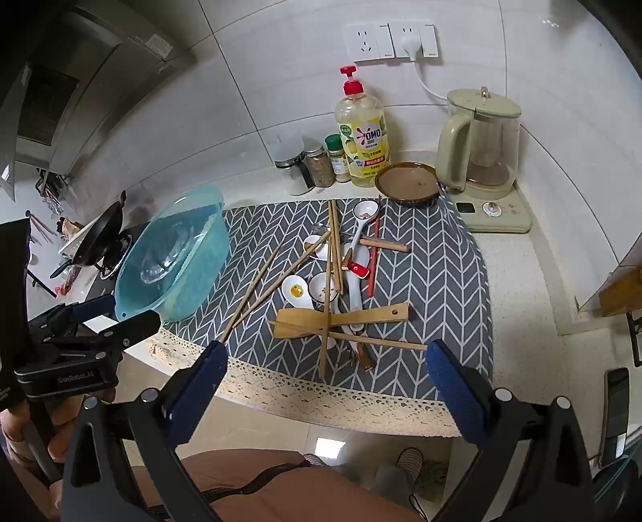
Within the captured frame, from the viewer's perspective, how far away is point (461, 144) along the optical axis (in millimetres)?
309

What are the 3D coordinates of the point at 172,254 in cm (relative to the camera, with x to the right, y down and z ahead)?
(-40.9, -4.8, 56.3)

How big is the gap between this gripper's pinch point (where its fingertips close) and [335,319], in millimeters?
217

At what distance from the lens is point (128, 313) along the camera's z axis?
0.336m

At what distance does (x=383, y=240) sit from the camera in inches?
16.56

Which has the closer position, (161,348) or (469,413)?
(469,413)

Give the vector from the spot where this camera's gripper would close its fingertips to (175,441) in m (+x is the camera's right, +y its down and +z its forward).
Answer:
(-0.054, 0.022, -0.070)

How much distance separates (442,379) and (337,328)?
0.262m

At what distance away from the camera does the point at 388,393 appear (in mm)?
282

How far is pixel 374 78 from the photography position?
38.4cm

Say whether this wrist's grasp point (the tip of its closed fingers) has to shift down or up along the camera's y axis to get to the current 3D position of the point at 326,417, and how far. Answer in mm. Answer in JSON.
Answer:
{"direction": "down", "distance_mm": 150}

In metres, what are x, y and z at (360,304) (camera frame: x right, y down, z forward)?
(0.050, 0.046, 0.358)

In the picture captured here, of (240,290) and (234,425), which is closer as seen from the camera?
(240,290)

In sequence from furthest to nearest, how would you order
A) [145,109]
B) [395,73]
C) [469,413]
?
[145,109], [395,73], [469,413]

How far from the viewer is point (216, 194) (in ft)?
1.547

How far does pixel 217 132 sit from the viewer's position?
54.4cm

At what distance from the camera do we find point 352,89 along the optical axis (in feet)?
1.191

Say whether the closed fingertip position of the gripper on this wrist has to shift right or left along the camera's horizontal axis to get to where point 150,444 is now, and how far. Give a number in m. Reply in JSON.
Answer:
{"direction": "left", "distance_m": 0.054}

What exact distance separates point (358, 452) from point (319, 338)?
843 mm

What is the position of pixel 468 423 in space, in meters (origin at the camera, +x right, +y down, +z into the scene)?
(0.052, 0.055, 0.067)

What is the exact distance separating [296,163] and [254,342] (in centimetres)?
37.4

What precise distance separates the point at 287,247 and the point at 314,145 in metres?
0.241

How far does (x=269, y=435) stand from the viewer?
0.973m

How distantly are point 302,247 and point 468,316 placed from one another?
0.312m

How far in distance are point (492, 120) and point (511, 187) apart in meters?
0.169

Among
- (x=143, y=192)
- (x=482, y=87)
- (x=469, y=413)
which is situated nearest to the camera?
(x=469, y=413)
